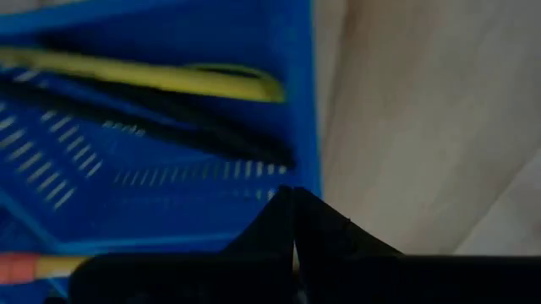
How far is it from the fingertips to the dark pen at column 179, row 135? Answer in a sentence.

That's about 8.2cm.

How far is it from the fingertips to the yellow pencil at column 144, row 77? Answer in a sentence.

That's about 9.1cm.

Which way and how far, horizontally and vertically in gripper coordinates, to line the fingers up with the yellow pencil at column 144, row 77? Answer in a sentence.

Move the gripper 7.0cm left and 4.6cm up.

